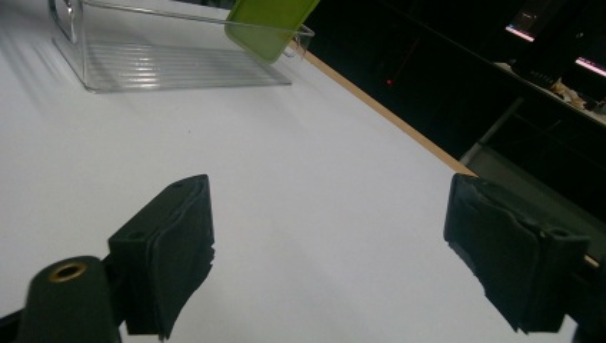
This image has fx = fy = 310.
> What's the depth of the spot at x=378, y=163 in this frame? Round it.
36 centimetres
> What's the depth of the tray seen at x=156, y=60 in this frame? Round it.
33 centimetres
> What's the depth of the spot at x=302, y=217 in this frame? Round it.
24 centimetres
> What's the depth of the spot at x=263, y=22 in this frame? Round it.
40 centimetres
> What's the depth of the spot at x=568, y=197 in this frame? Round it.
151 centimetres
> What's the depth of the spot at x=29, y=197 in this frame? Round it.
17 centimetres
